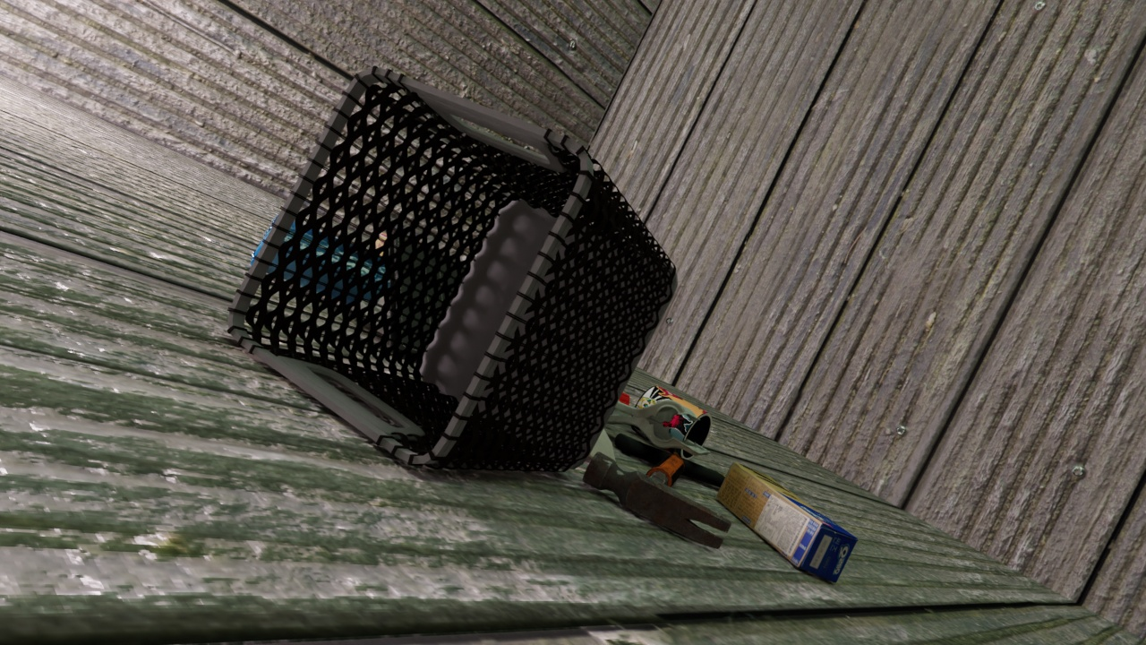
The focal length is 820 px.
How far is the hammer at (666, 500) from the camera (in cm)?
88.7
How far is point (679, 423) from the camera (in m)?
1.260
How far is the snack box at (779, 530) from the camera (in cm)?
95.8
